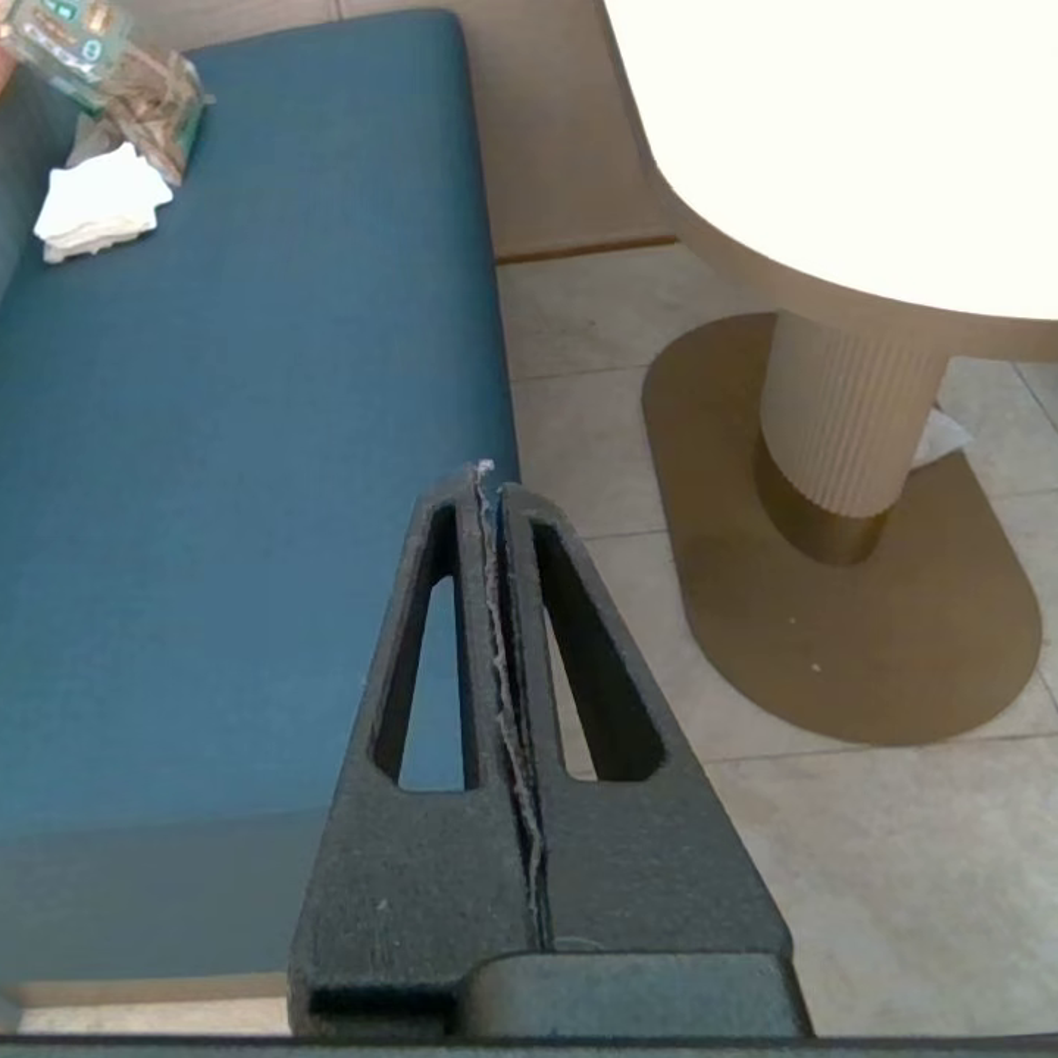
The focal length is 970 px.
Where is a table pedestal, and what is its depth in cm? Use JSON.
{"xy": [853, 578], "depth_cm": 116.0}
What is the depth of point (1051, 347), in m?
0.355
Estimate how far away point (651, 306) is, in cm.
154.3
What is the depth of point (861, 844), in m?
0.959
